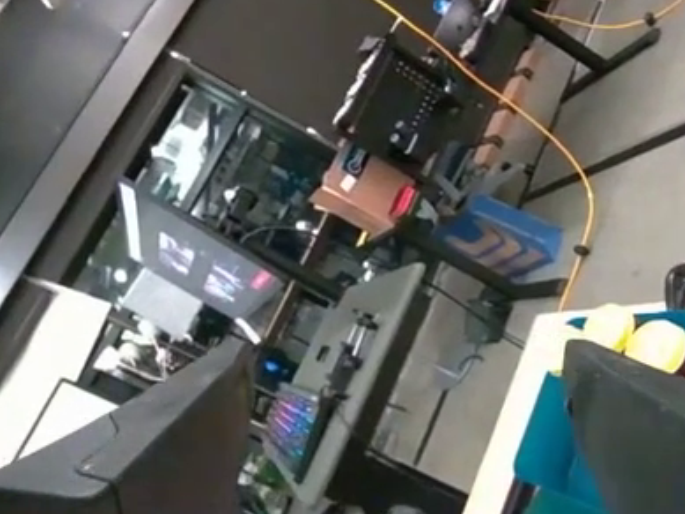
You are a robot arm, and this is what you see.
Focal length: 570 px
Of the surface at (375, 127) and the surface at (180, 18), the one in front from the camera's view is the surface at (375, 127).
The z-distance from the camera to the surface at (99, 25) is eleven feet.
The surface at (127, 73) and the surface at (532, 48) differ in depth, and the closer of them is the surface at (127, 73).
Of the surface at (476, 499) and the surface at (515, 282), the one in front from the camera's view is the surface at (476, 499).
The actual distance between the surface at (180, 18) and the surface at (476, 499) is close to eleven feet.
